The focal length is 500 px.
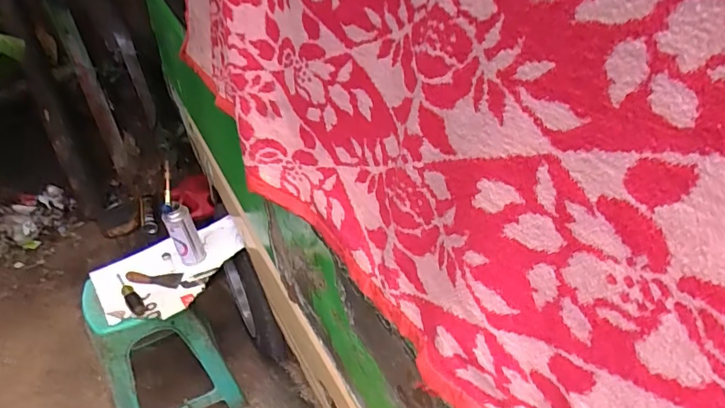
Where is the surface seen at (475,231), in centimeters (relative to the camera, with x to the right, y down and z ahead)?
(8.9, 2.2, 39.2)

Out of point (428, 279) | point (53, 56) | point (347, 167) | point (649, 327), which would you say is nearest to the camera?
point (649, 327)

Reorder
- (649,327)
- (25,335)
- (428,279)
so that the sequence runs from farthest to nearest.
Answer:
1. (25,335)
2. (428,279)
3. (649,327)

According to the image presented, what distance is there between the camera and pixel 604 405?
0.321m

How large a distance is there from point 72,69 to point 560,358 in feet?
7.345

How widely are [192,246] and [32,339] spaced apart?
0.945 m

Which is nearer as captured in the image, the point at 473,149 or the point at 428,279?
the point at 473,149

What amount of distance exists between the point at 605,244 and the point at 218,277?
1.748 m

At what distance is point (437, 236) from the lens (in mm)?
453

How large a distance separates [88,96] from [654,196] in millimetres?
2281

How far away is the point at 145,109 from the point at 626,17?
2134mm

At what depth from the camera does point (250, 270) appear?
130.5 cm

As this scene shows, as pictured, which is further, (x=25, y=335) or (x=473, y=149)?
(x=25, y=335)

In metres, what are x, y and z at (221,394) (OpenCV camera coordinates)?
(-0.391, 0.528, 1.382)

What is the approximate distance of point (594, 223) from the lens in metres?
0.304

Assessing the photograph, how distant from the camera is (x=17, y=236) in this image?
6.749 feet

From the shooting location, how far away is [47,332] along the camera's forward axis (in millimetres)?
1741

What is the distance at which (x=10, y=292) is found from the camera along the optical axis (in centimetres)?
189.4

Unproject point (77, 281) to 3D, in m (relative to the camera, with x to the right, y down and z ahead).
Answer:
(-1.089, 0.296, 1.912)

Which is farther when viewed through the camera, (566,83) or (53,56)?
(53,56)

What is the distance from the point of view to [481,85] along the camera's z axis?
37.6 centimetres

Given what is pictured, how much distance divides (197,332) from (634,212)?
1.202m

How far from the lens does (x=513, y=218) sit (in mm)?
357
